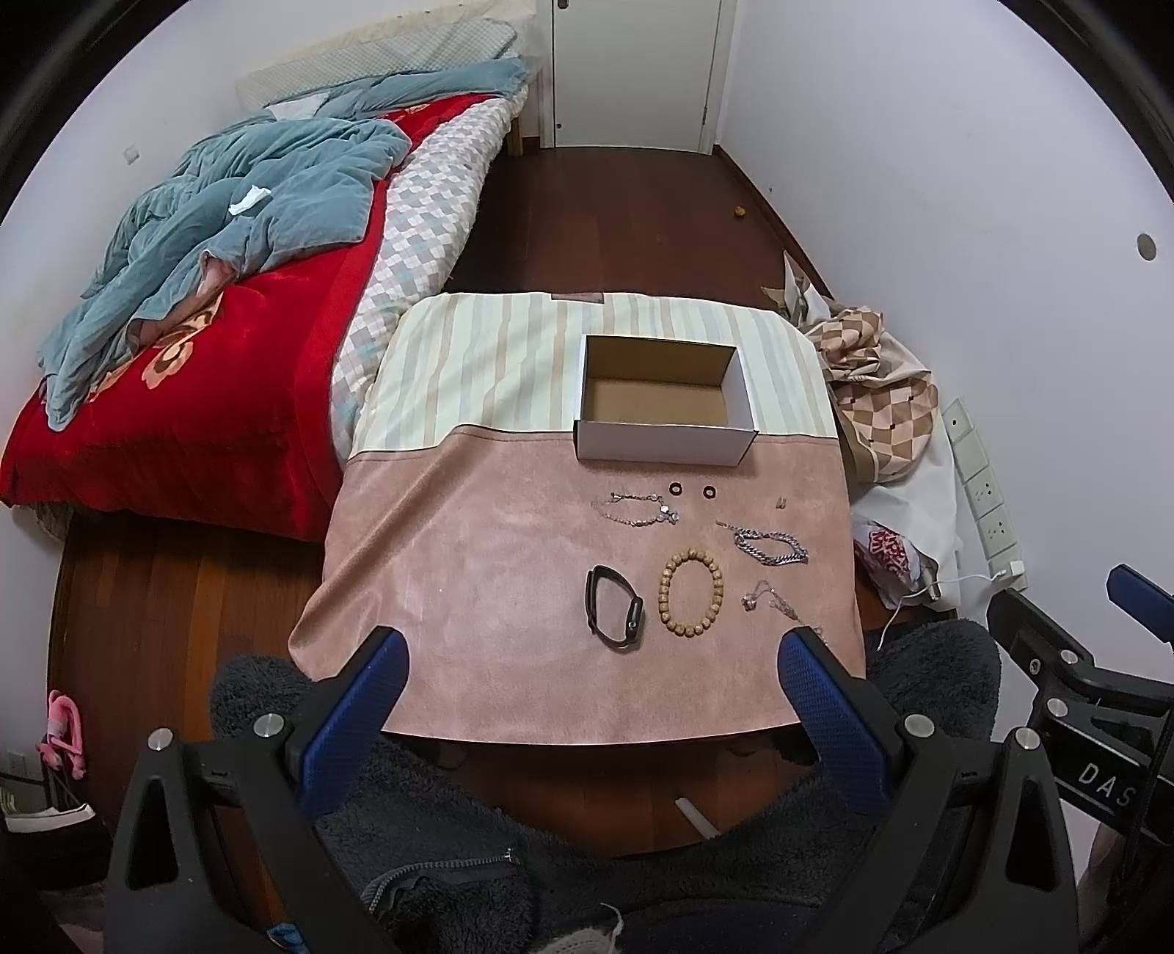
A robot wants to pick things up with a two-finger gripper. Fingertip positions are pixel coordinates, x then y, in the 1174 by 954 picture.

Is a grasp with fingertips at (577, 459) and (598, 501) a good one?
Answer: No

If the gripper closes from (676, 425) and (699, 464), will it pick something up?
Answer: Yes

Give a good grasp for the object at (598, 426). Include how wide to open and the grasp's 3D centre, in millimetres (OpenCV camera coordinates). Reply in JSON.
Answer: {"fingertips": [[690, 466], [693, 423]], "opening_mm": 52, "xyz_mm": [103, -54, 442]}

